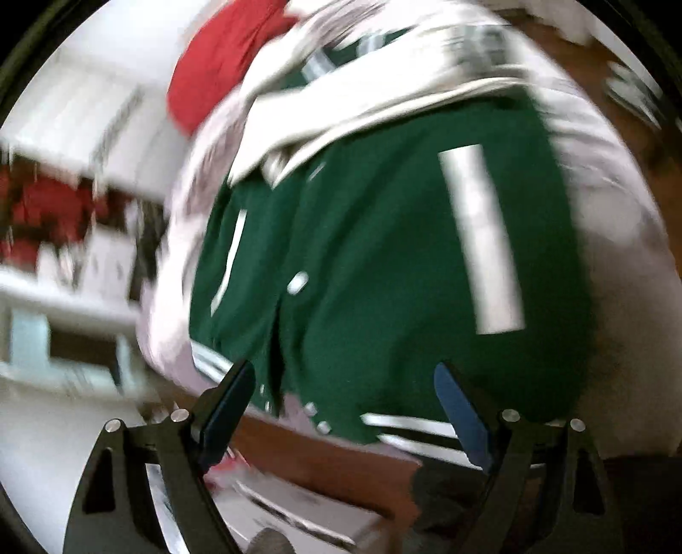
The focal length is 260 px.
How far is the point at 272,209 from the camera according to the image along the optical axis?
321mm

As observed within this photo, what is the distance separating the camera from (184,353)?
0.48m

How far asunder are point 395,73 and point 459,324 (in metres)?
0.30

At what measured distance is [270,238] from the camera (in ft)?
1.01

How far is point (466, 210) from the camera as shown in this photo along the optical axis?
18.7 centimetres

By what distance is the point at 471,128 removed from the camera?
191 millimetres

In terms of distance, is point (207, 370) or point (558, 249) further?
point (207, 370)

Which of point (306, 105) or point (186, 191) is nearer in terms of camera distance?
point (306, 105)

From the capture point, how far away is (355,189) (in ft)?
0.83

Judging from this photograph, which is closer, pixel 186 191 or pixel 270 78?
pixel 270 78

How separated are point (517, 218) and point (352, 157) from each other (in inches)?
7.33

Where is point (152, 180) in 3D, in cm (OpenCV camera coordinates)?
(-139.5, -79.1, 136.5)

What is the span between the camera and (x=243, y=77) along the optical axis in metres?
0.79

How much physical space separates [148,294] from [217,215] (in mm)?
644

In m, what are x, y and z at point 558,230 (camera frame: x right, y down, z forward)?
(0.152, -0.044, 0.139)

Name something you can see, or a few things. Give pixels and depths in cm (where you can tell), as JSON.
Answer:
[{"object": "red garment", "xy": [218, 64]}, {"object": "green jacket", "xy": [375, 256], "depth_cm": 22.4}, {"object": "round wooden table", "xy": [324, 451], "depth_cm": 80.7}]

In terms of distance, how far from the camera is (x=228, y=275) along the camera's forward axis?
0.37 meters

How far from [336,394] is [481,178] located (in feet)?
0.75
